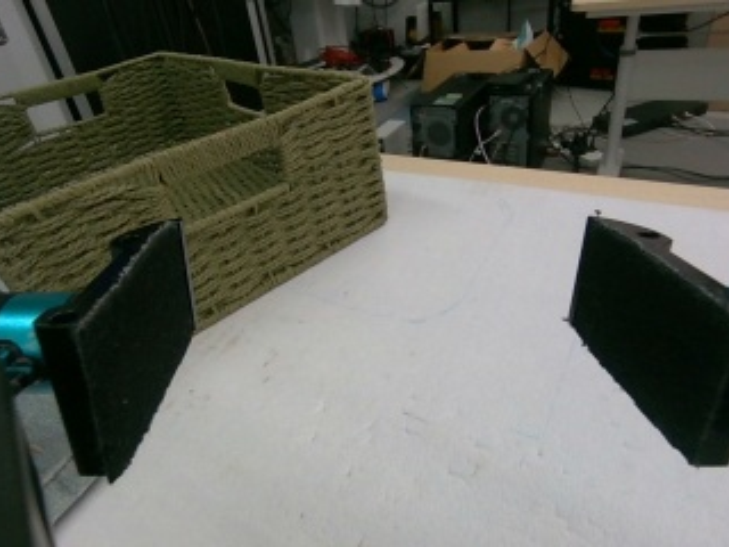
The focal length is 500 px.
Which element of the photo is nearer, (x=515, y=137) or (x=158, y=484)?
(x=158, y=484)

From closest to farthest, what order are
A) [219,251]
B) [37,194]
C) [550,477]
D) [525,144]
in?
1. [550,477]
2. [219,251]
3. [37,194]
4. [525,144]

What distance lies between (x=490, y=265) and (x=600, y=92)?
2.574 meters

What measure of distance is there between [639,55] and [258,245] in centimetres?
158.8

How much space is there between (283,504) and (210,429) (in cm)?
6.4

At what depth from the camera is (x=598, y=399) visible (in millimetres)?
250

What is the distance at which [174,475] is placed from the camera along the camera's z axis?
0.240 metres

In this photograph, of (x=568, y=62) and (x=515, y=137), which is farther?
(x=568, y=62)

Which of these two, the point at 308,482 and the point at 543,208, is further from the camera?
the point at 543,208

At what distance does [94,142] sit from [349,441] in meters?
0.510

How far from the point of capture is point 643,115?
2089 mm

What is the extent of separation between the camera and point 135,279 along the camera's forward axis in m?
0.083

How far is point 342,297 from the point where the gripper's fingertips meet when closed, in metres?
0.230

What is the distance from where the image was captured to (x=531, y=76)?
1730 millimetres

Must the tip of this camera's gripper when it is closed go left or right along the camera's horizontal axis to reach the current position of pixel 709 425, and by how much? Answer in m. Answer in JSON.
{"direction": "right", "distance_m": 0.047}

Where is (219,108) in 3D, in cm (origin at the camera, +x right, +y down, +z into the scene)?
(-15.8, -18.0, 53.4)

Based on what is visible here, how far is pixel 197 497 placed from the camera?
0.752 ft

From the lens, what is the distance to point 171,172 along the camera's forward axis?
274 millimetres

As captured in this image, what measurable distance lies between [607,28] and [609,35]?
1.31 inches

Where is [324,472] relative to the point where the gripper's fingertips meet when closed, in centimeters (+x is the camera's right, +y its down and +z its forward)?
(-2.3, 8.8, 12.0)

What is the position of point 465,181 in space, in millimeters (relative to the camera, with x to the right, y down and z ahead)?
(94, -85, 464)

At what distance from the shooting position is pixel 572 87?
8.518 ft

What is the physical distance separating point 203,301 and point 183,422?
8.5cm

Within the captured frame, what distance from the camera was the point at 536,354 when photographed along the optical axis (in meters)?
0.279

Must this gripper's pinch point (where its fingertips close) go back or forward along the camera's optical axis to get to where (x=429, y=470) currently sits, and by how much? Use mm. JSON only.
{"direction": "forward", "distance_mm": 115}

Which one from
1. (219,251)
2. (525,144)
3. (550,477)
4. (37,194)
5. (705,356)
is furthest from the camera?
(525,144)

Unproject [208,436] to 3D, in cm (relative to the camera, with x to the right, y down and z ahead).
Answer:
(-8.2, 8.6, 25.8)
